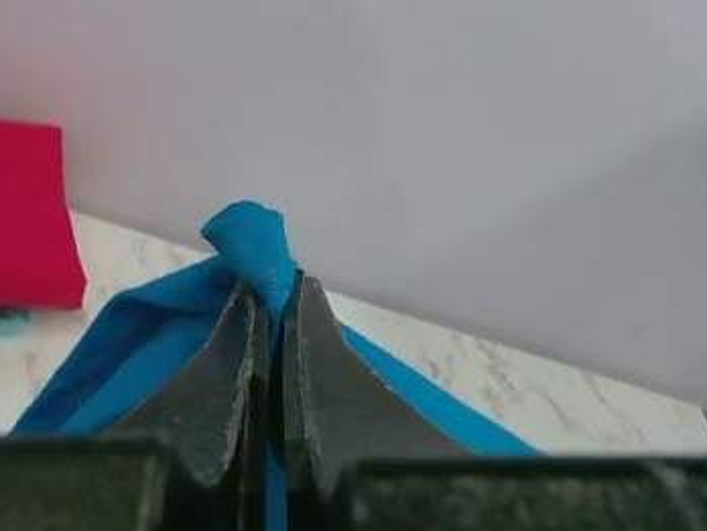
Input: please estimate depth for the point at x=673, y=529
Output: 3.4 cm
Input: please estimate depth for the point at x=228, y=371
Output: 9.8 cm
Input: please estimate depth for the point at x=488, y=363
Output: 106.2 cm
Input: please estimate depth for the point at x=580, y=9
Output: 81.5 cm
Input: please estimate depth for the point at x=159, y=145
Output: 88.2 cm
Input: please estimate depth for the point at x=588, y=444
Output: 103.2 cm
